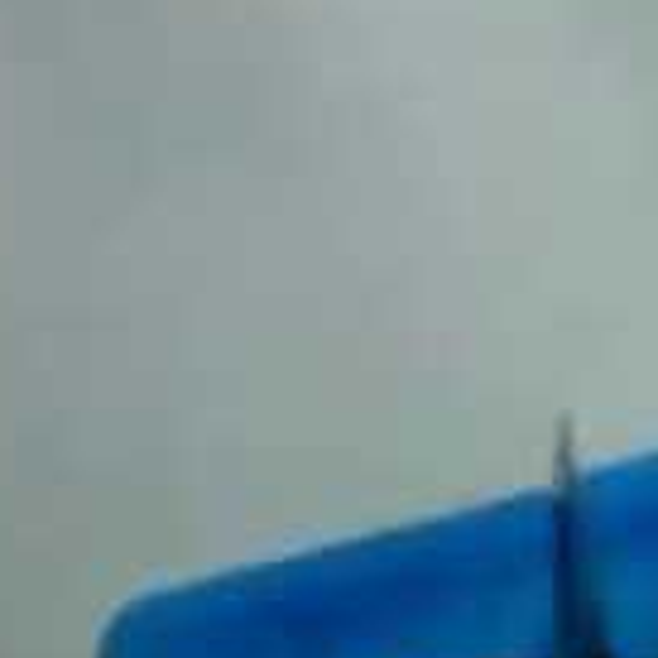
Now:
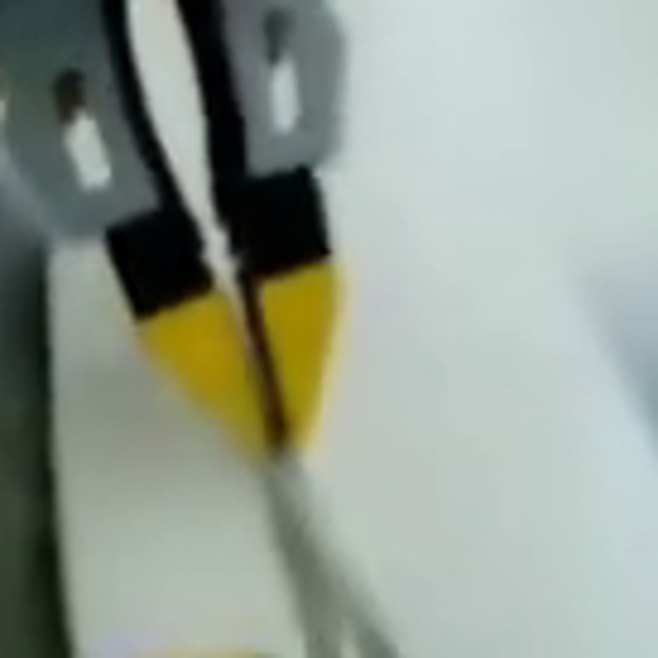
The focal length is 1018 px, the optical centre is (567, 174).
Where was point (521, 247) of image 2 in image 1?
[53, 617]
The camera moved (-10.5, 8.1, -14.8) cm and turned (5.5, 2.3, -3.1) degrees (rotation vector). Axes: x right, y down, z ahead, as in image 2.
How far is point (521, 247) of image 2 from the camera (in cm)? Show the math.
Match in image 1: (53, 617)
Lens distortion: too large to triangulate
Depth ≈ 31.3 cm
